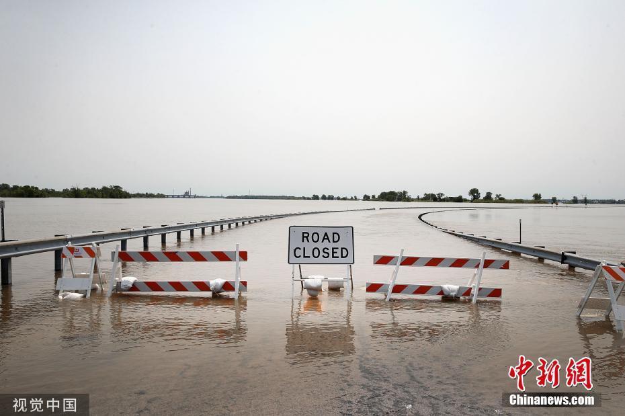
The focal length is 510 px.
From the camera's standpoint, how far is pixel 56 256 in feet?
47.5

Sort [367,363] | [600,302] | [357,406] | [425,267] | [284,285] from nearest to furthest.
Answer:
1. [357,406]
2. [367,363]
3. [600,302]
4. [284,285]
5. [425,267]

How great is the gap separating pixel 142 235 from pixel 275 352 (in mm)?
15847

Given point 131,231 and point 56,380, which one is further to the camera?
point 131,231

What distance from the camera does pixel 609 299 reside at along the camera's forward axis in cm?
862

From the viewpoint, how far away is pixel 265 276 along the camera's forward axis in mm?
13969

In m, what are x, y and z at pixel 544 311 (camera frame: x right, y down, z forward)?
(4.28, 1.91, 9.36)

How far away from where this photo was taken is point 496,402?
493cm

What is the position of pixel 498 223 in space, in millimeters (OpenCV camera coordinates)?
(21179, 1755, 57469)

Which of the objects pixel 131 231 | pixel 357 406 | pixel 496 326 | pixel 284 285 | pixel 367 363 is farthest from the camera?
pixel 131 231

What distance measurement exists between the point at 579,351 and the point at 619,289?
2.68 metres

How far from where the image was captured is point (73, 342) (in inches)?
274

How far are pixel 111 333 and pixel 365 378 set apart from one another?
4052 millimetres

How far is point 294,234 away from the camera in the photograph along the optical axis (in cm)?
1120

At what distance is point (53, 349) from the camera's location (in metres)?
6.59

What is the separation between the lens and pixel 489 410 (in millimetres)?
4723

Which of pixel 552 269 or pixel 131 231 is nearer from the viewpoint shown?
pixel 552 269

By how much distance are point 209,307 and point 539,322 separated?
5.88 metres

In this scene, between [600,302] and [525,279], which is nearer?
[600,302]

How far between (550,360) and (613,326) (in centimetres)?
274

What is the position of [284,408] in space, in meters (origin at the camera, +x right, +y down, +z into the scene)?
(-0.26, 1.87, 4.73)

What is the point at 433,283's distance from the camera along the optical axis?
1288 centimetres

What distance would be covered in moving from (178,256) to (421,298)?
5365mm
